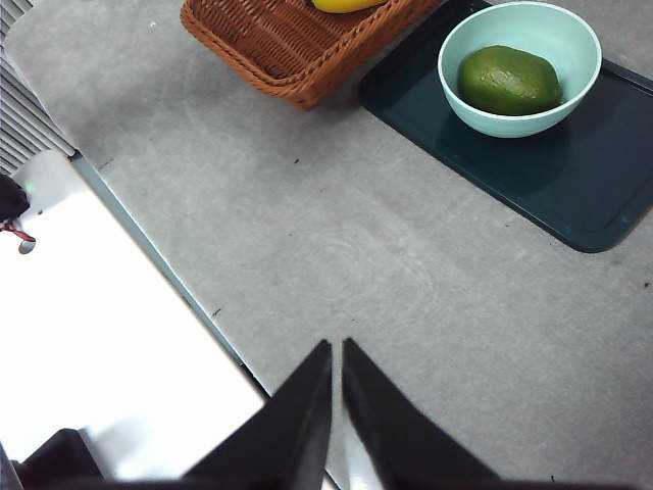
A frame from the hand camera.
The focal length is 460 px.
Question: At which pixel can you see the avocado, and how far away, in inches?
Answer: x=509, y=81, 14.2 inches

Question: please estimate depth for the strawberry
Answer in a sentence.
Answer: I don't see the strawberry anywhere in the frame.

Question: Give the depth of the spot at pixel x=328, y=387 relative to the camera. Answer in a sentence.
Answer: Its depth is about 4.0 inches.

